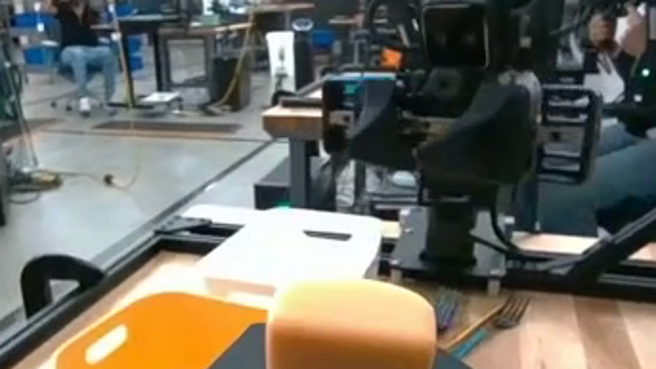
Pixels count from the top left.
Input: What depth would a depth sensor at the camera report for the point at [308, 113]?
Output: 1823mm.
Input: How far into the scene is the table seen at [590, 350], counting from the camera?
Output: 579mm.
Input: Which is the far one, the point at [356, 331] or the point at [490, 65]?
Output: The point at [490, 65].
